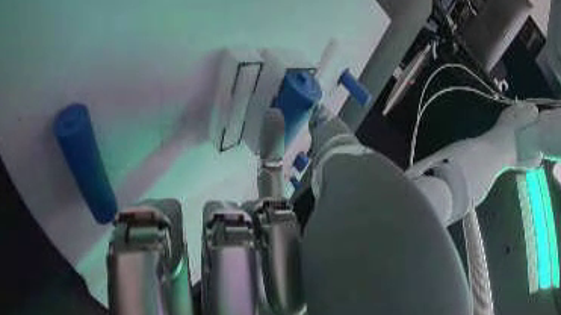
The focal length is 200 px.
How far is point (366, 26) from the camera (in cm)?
20.5
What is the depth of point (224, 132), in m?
0.12
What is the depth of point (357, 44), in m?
0.22
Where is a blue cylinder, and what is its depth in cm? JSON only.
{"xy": [300, 91], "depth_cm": 12.3}
